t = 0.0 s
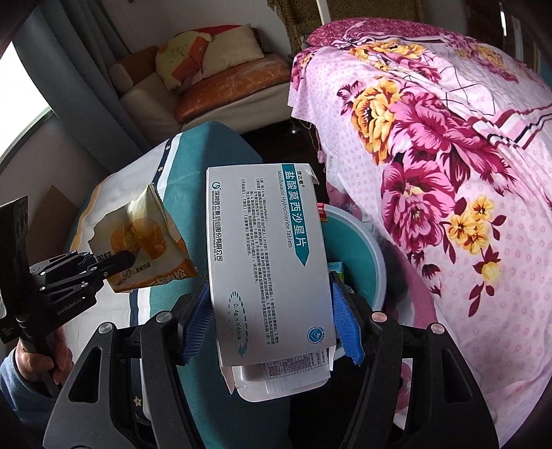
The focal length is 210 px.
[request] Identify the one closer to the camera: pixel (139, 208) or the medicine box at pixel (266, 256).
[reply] medicine box at pixel (266, 256)
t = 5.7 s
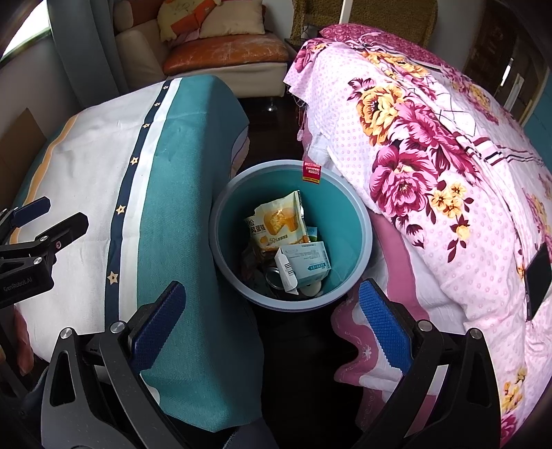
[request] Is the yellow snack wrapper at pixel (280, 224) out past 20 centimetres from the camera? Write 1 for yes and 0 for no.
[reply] 1
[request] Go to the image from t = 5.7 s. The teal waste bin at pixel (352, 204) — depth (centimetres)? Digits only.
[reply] 31.8
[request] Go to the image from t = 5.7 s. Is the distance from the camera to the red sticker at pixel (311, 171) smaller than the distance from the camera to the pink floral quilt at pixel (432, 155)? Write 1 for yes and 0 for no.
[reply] 0
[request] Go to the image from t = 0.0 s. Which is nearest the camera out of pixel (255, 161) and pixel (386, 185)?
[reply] pixel (386, 185)
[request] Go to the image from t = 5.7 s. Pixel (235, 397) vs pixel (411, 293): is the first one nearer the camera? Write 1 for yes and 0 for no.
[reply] 1
